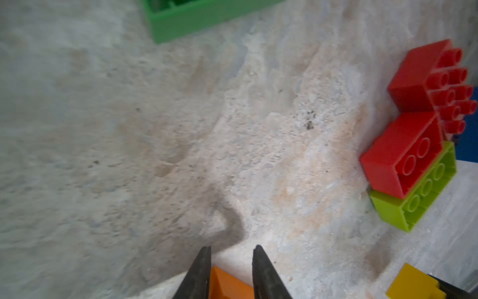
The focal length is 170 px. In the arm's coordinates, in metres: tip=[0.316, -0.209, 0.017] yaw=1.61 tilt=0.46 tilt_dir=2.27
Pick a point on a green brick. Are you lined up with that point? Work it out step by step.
Green brick: at (197, 20)
Where the gripper would land: (230, 246)
Offset right in the picture ≈ -0.017 m
Offset up in the picture ≈ 0.103 m
Picture right, in the arm's axes = (cos(yaw), sin(yaw)) = (cos(1.61), sin(1.61)) = (-0.039, 0.999)
Picture up, in the arm's axes = (-sin(yaw), cos(yaw)) = (-0.999, -0.039)
Move = offset right × picture right + offset up × picture up = -0.017 × (-0.039, 0.999) + 0.103 × (-0.999, -0.039) = (-0.102, -0.021) m
Target = tip + move = (0.316, -0.209) + (-0.102, -0.021) = (0.214, -0.230) m
Length of the move = √((-0.102)² + (-0.021)²) = 0.104 m
Lined up (within 0.02 m)? 0.104 ≥ 0.02, so no
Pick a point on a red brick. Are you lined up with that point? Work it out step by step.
Red brick: at (397, 160)
Where the gripper would land: (230, 246)
Offset right in the picture ≈ 0.100 m
Offset up in the picture ≈ 0.046 m
Picture right, in the arm's axes = (cos(yaw), sin(yaw)) = (cos(1.61), sin(1.61)) = (-0.039, 0.999)
Picture up, in the arm's axes = (-sin(yaw), cos(yaw)) = (-0.999, -0.039)
Move = offset right × picture right + offset up × picture up = 0.100 × (-0.039, 0.999) + 0.046 × (-0.999, -0.039) = (-0.050, 0.098) m
Target = tip + move = (0.316, -0.209) + (-0.050, 0.098) = (0.266, -0.111) m
Length of the move = √((-0.050)² + 0.098²) = 0.110 m
Lined up (within 0.02 m)? 0.110 ≥ 0.02, so no
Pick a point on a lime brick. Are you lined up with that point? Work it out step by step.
Lime brick: at (413, 207)
Where the gripper would land: (230, 246)
Offset right in the picture ≈ 0.136 m
Offset up in the picture ≈ 0.010 m
Picture right, in the arm's axes = (cos(yaw), sin(yaw)) = (cos(1.61), sin(1.61)) = (-0.039, 0.999)
Picture up, in the arm's axes = (-sin(yaw), cos(yaw)) = (-0.999, -0.039)
Move = offset right × picture right + offset up × picture up = 0.136 × (-0.039, 0.999) + 0.010 × (-0.999, -0.039) = (-0.015, 0.135) m
Target = tip + move = (0.316, -0.209) + (-0.015, 0.135) = (0.301, -0.074) m
Length of the move = √((-0.015)² + 0.135²) = 0.136 m
Lined up (within 0.02 m)? 0.136 ≥ 0.02, so no
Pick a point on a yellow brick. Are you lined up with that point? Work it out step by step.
Yellow brick: at (411, 284)
Where the gripper would land: (230, 246)
Offset right in the picture ≈ 0.172 m
Offset up in the picture ≈ -0.072 m
Picture right, in the arm's axes = (cos(yaw), sin(yaw)) = (cos(1.61), sin(1.61)) = (-0.039, 0.999)
Picture up, in the arm's axes = (-sin(yaw), cos(yaw)) = (-0.999, -0.039)
Move = offset right × picture right + offset up × picture up = 0.172 × (-0.039, 0.999) + (-0.072) × (-0.999, -0.039) = (0.065, 0.175) m
Target = tip + move = (0.316, -0.209) + (0.065, 0.175) = (0.381, -0.034) m
Length of the move = √(0.065² + 0.175²) = 0.187 m
Lined up (within 0.02 m)? 0.187 ≥ 0.02, so no
